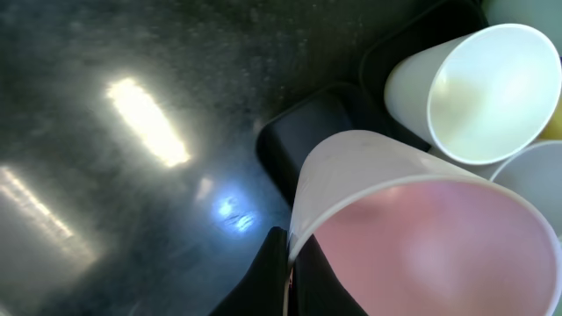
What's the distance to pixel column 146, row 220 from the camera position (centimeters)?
about 24.9 centimeters
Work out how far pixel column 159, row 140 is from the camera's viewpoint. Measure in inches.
about 9.2 inches
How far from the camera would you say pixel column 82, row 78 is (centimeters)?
about 21.6 centimeters
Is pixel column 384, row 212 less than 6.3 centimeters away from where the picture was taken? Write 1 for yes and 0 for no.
0
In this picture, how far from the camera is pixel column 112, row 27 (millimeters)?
about 209 millimeters
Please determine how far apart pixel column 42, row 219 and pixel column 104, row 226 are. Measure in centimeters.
about 4.9 centimeters
